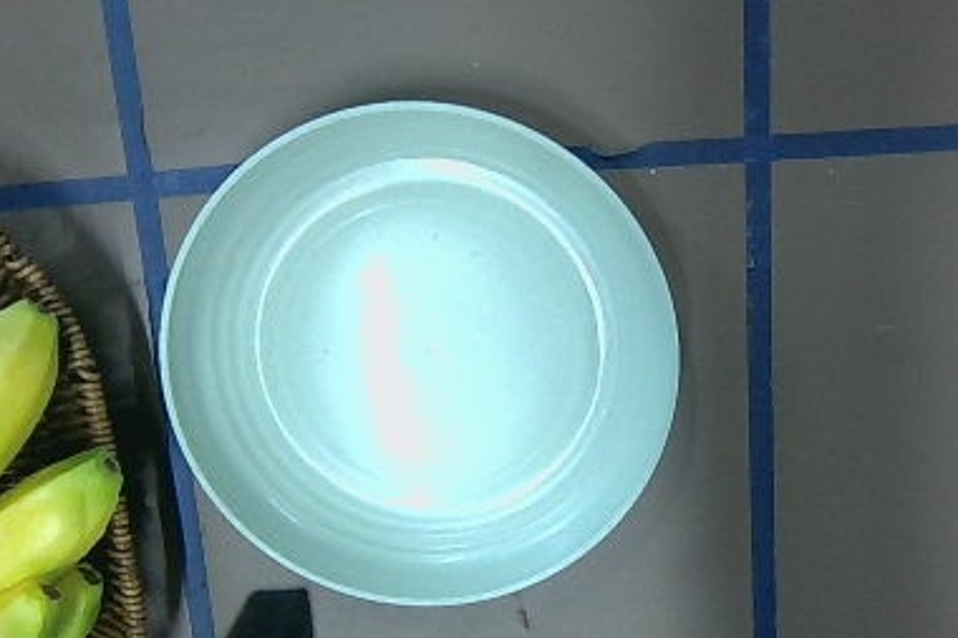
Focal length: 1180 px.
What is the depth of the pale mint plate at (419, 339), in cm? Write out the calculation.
True size ≈ 20.1 cm
Edge pixels: (167, 290), (671, 416)
Size in pixels = √((671 - 167)² + (416 - 290)²) = 520 px
Distance = focal length × true size / size in pixels = 1180 × 20.1 / 520 = 45.6 cm
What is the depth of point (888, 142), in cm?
45.7
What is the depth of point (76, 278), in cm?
47.5
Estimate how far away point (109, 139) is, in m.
0.461
